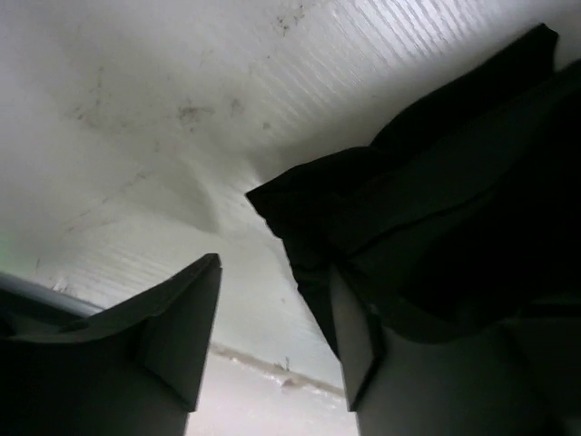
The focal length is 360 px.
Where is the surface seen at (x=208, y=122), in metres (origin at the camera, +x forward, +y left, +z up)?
(0.130, 0.031, 0.037)

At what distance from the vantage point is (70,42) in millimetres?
109

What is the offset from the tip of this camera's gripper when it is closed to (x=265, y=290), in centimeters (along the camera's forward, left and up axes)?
(3.8, 0.9, -1.9)

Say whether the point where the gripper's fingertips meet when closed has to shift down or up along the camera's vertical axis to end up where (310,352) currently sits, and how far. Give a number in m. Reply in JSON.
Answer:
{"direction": "down", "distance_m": 0.067}

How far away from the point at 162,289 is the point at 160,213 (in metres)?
0.06

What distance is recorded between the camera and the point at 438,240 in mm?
145

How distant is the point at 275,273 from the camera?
18.1 centimetres

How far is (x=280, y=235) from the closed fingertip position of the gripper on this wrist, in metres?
0.01

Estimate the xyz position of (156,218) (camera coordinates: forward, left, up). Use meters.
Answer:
(0.151, 0.058, 0.002)

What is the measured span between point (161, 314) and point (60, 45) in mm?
91

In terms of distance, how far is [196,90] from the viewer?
0.12 meters

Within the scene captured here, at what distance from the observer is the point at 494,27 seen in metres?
0.12

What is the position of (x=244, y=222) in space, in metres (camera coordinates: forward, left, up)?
(0.159, 0.022, 0.000)

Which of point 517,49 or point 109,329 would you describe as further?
point 517,49

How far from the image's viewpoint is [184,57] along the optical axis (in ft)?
0.38

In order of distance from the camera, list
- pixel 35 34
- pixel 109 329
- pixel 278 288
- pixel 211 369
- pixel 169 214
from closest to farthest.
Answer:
pixel 109 329 → pixel 35 34 → pixel 169 214 → pixel 278 288 → pixel 211 369

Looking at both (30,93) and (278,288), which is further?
(278,288)

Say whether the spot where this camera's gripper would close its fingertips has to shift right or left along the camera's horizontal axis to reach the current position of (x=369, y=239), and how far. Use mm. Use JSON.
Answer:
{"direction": "right", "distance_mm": 36}

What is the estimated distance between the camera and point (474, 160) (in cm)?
13.2

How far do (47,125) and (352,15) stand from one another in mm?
110

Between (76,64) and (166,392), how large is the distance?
0.10 m

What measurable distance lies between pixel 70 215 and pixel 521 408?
160 millimetres

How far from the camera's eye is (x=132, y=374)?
65mm

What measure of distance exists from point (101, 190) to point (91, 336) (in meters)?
0.09

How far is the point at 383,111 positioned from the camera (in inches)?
5.38

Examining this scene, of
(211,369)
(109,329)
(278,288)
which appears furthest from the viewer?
(211,369)
